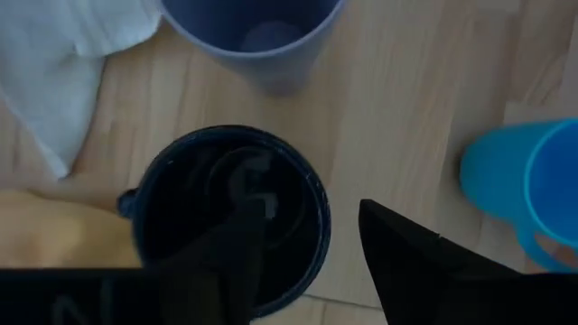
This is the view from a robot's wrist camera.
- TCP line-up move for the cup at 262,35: 3.4 cm left; 7.3 cm up
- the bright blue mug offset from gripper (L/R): 14.5 cm right
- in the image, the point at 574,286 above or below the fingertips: below
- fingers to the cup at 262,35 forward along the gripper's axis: 16.3 cm
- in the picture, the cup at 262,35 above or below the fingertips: above
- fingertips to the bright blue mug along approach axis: 8.8 cm
